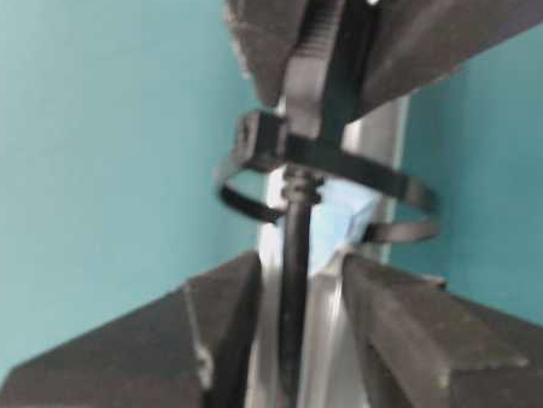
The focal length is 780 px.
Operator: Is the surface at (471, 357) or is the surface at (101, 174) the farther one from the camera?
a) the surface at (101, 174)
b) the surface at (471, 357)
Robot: a
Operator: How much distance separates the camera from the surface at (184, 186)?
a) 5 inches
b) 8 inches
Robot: b
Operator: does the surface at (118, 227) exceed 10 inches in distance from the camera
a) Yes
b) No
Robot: b
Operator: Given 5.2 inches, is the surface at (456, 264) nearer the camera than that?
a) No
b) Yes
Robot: a
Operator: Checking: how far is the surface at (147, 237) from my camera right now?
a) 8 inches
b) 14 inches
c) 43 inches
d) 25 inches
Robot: a
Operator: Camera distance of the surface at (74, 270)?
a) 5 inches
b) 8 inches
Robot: b
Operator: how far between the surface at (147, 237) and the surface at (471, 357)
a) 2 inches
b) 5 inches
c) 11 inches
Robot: b
